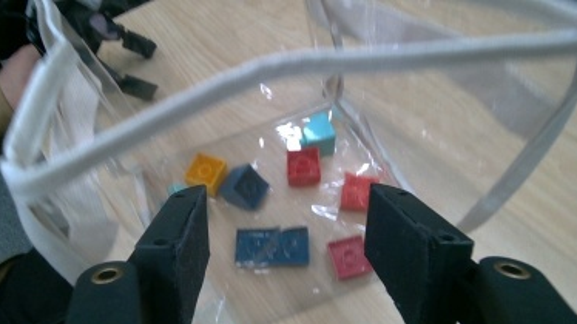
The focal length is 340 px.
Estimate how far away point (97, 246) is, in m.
0.143
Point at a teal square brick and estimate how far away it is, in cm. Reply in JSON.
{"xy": [318, 133], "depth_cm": 32.1}
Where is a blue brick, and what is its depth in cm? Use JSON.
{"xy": [242, 189], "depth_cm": 31.2}
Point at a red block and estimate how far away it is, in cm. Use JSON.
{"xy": [303, 158], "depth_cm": 31.9}
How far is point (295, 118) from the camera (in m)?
0.374
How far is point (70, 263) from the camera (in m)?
0.129
